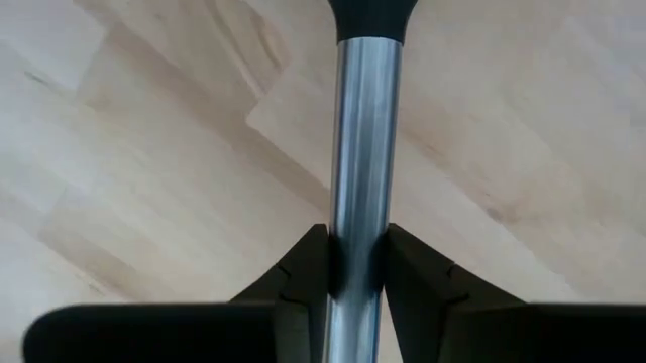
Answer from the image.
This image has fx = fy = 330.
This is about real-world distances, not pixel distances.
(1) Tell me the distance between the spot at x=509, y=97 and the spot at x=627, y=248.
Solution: About 0.114m.
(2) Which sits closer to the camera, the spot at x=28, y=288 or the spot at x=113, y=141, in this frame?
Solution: The closer one is the spot at x=113, y=141.
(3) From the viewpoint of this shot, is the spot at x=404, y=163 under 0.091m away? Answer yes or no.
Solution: No
